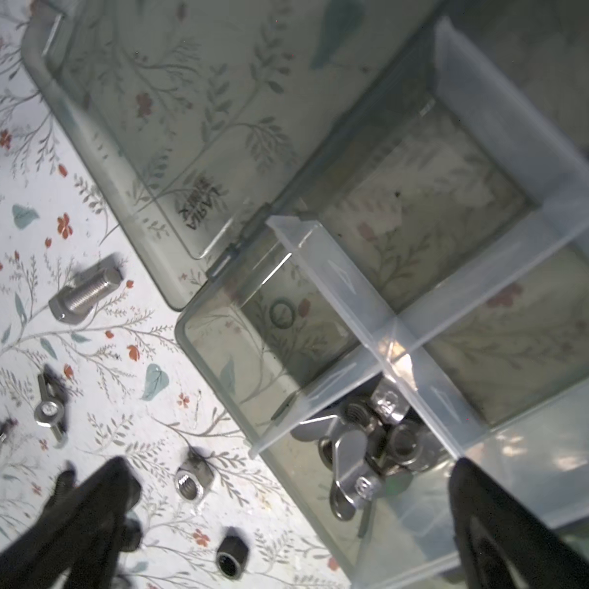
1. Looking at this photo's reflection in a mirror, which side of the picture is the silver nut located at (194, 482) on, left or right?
Right.
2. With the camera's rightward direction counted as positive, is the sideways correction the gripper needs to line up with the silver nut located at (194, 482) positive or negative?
Negative.
